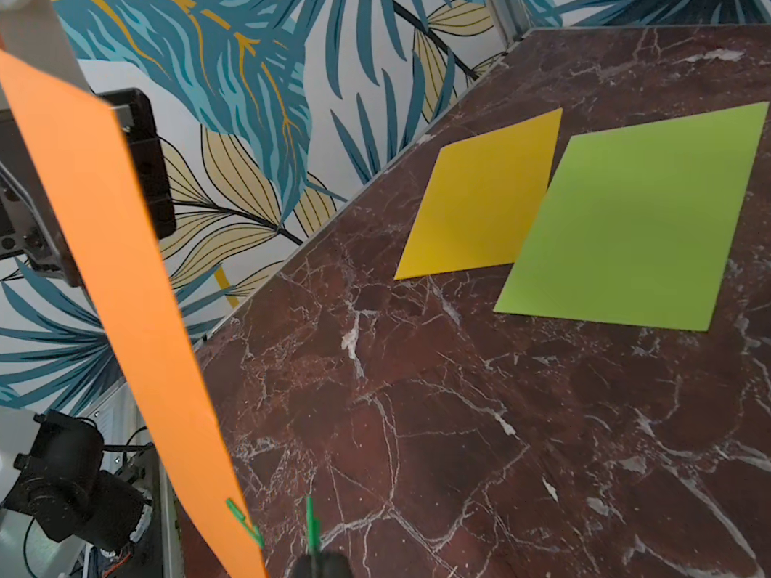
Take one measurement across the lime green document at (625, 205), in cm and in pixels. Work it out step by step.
Real size ~ 15.5 cm
Opposite edges: (550, 185), (733, 234)
Size in the image = sqrt((733 - 550)**2 + (234 - 185)**2) = 189 px
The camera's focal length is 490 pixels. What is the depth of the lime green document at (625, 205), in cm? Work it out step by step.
Distance from the camera = focal length * real size / size in the image = 490 * 15.5 / 189 = 40.2 cm
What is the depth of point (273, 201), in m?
0.765
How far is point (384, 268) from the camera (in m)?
0.563
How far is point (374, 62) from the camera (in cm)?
72.6
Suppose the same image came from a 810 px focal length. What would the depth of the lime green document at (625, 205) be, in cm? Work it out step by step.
Distance from the camera = focal length * real size / size in the image = 810 * 15.5 / 189 = 66.4 cm
